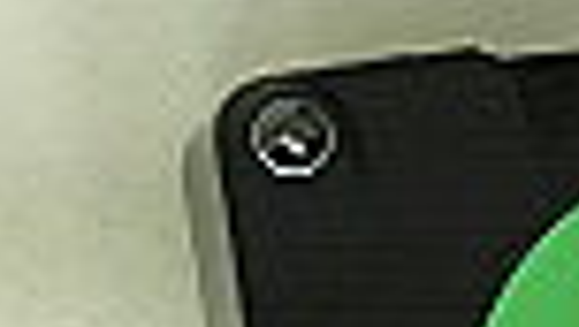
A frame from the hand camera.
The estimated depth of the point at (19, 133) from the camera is 30.4 inches.
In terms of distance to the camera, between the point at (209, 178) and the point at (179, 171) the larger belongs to the point at (179, 171).
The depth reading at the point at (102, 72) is 31.4 inches.
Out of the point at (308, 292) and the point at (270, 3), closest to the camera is the point at (308, 292).
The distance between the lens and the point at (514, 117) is 20.0 inches.
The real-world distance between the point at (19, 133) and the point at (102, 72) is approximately 4.3 inches.
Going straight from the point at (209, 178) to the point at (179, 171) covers 9.7 inches.
